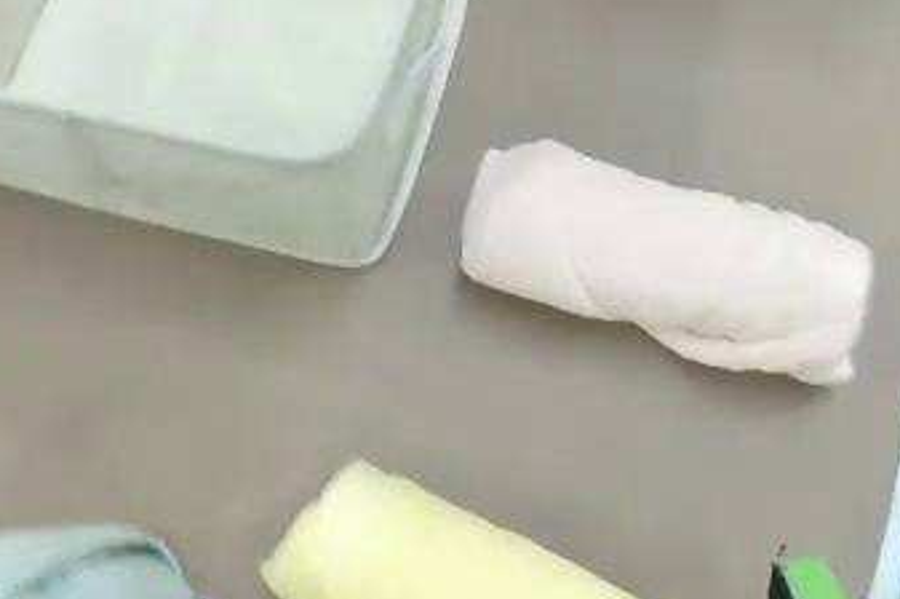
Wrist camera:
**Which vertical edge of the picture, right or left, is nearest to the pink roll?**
right

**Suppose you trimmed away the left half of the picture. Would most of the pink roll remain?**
yes

